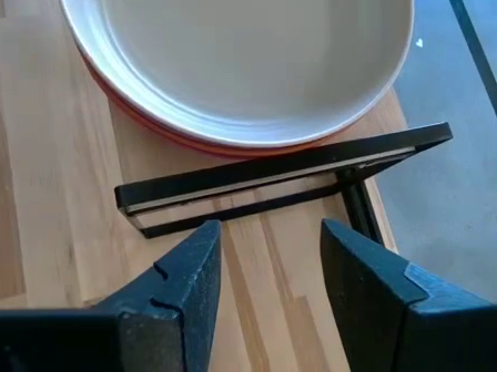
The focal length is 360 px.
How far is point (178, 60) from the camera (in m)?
0.201
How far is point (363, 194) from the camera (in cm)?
38.6
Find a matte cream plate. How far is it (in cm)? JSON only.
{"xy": [251, 58], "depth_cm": 21.4}
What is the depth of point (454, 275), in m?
1.365
